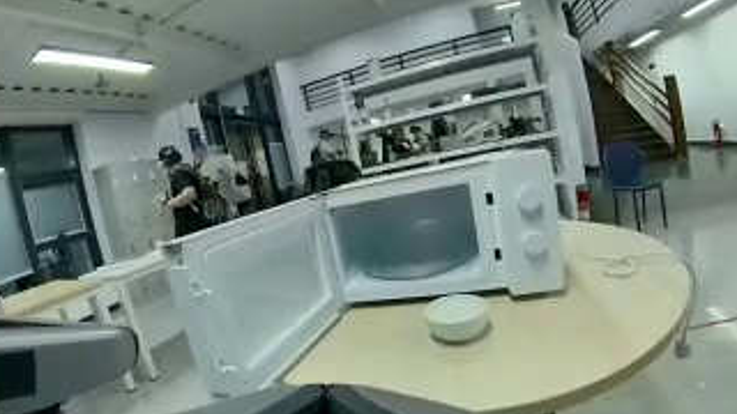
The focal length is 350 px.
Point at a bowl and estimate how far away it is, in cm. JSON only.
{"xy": [461, 323], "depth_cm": 48.5}
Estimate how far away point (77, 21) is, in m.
2.186
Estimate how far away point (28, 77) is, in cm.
293.6
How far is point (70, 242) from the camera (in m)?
3.808
